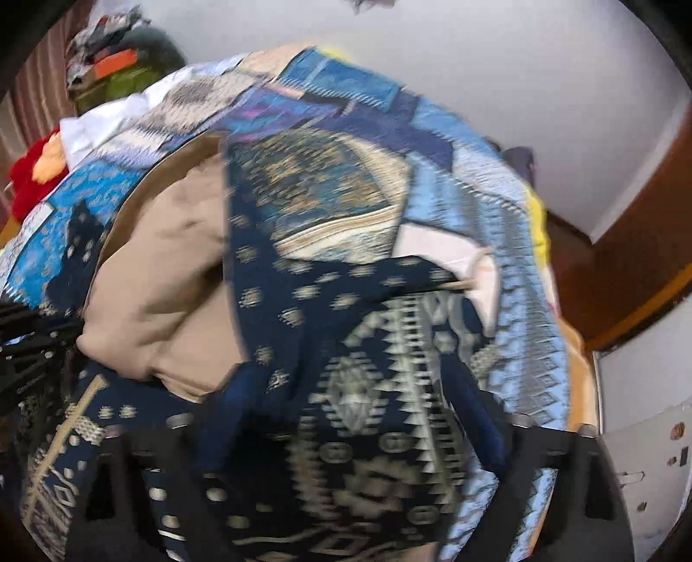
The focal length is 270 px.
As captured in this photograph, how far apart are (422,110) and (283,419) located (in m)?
0.581

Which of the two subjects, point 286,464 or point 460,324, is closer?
point 286,464

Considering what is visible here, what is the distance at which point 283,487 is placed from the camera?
10.5 centimetres

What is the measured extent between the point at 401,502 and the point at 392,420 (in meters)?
0.046

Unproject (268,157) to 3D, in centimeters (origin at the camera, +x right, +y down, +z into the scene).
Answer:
(-8.2, -13.7, 24.0)

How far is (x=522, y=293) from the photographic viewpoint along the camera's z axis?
0.194 m

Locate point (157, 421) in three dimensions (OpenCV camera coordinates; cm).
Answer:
(-11.4, 7.7, 11.4)

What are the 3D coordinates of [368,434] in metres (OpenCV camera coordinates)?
(0.010, 0.073, 0.122)

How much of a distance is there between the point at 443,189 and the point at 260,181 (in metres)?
0.197

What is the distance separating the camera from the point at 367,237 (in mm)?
215

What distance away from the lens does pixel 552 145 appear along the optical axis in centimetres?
100.5

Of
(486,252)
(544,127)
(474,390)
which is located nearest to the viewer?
(474,390)

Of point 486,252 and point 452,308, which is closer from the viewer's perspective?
point 452,308

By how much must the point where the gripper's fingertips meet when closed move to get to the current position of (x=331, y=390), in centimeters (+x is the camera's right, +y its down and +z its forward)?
(-1.0, 1.7, 0.8)

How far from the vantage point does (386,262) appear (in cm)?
17.3

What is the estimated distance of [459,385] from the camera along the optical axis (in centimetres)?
9.1

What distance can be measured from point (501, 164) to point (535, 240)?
0.174 metres

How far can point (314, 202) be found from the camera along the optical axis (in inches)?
8.67

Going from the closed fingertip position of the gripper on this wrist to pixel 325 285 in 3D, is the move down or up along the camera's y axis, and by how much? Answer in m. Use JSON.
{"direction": "up", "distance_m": 0.040}

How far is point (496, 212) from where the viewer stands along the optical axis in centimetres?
28.3

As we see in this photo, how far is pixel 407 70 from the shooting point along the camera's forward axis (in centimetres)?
92.9

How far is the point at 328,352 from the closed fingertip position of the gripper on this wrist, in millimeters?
21

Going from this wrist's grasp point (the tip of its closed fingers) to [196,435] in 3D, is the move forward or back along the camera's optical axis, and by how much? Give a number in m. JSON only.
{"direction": "back", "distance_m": 0.066}

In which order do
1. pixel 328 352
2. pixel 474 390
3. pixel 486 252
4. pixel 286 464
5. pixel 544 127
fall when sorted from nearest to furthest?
pixel 474 390, pixel 286 464, pixel 328 352, pixel 486 252, pixel 544 127

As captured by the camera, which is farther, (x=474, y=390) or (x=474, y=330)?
(x=474, y=330)

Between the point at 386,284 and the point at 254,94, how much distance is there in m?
0.499

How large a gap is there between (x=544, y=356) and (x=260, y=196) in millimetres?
280
